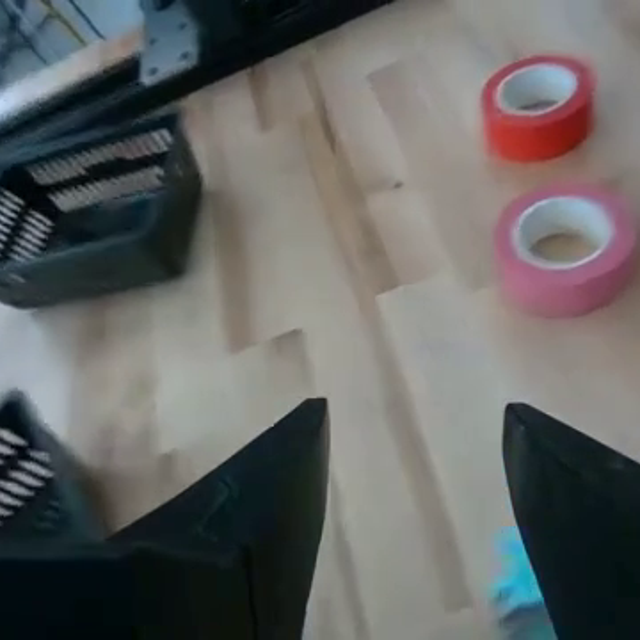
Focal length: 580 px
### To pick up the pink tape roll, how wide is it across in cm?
Approximately 6 centimetres.

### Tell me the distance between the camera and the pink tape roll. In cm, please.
25 centimetres from the camera.

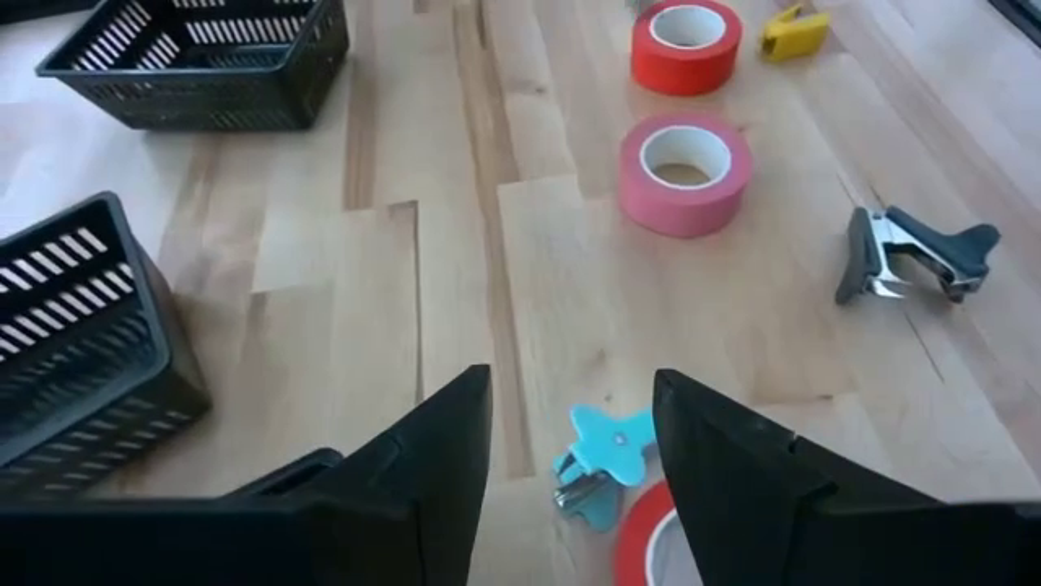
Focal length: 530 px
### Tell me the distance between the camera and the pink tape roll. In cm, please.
27 centimetres from the camera.

